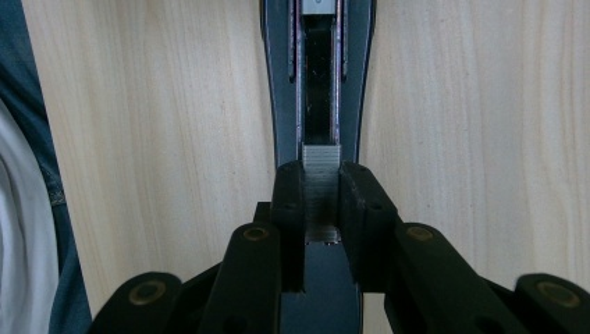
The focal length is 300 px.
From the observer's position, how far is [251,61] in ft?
0.502

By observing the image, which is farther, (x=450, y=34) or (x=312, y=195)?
(x=450, y=34)

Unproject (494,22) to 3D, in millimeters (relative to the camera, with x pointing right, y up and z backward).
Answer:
(96, 69, -143)

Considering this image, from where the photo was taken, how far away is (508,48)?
144 millimetres

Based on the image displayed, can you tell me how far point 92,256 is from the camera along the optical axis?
0.571 feet

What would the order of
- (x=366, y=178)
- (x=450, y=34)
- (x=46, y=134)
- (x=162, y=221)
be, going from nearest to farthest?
(x=366, y=178), (x=450, y=34), (x=162, y=221), (x=46, y=134)

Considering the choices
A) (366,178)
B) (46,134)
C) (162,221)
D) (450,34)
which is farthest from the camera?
(46,134)

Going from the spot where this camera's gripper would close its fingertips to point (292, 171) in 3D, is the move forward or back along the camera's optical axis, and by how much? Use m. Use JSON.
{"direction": "back", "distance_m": 0.018}

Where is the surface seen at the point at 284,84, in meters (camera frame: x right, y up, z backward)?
(-0.004, 0.038, -0.138)

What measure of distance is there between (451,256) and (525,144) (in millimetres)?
125

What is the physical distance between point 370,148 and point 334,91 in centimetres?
6.9

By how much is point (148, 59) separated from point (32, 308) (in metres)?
0.224

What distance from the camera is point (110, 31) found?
0.509ft

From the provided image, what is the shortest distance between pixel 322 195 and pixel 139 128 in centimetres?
11.5

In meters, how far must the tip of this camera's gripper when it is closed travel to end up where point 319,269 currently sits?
0.055

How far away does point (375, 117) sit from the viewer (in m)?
0.153

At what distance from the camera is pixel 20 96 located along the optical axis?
8.48 inches

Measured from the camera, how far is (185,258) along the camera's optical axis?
0.171 meters

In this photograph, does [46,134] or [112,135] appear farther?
[46,134]

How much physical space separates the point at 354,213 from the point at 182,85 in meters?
0.119

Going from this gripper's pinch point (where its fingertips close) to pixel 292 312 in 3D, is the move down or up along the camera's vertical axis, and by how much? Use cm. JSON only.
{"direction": "down", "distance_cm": 6.5}

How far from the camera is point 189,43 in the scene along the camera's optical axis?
154mm

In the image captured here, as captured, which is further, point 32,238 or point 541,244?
point 32,238

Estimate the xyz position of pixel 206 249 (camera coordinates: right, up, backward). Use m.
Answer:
(-0.049, -0.046, -0.169)

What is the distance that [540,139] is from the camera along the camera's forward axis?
0.490 feet

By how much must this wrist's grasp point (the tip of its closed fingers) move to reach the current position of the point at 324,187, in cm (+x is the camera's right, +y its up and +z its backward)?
(0.1, 0.2, 1.3)

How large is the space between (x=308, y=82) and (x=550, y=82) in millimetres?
132
